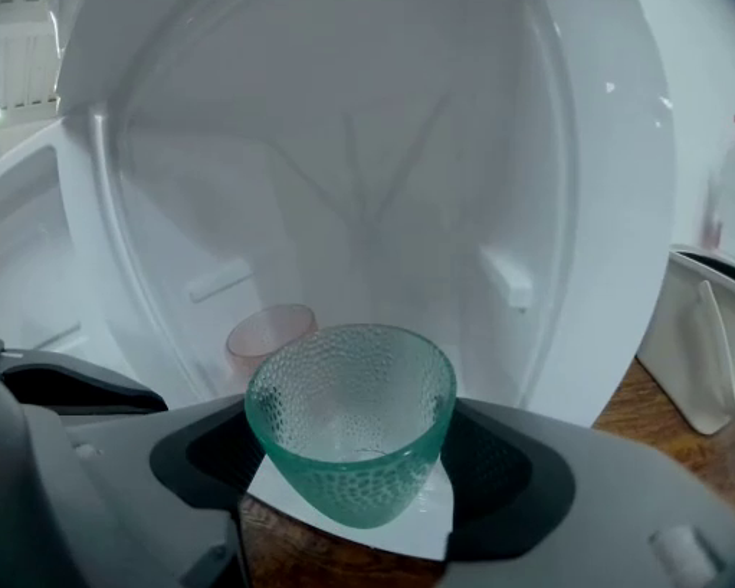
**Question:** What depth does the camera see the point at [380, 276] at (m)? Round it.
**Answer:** 0.25 m.

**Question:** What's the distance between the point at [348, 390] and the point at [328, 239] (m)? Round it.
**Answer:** 0.18 m.

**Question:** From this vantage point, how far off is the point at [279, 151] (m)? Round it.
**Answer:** 0.21 m.

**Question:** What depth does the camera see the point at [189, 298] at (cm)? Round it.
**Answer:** 15 cm.

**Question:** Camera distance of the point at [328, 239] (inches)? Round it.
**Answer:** 10 in.

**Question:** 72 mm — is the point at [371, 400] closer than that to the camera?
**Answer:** Nope.

